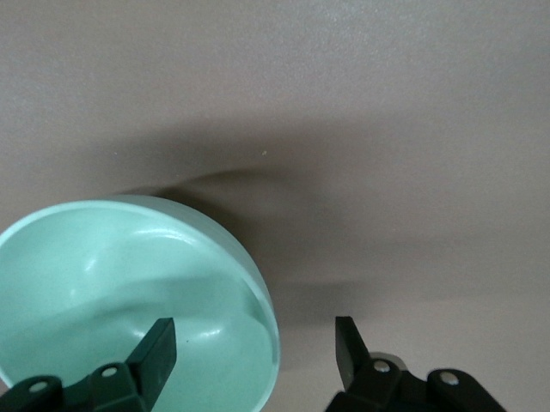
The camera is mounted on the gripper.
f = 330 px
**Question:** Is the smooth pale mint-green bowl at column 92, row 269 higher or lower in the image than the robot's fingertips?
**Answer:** Higher

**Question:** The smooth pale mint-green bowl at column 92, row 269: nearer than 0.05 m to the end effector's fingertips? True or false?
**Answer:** False

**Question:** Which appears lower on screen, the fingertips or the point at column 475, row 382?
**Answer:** The point at column 475, row 382

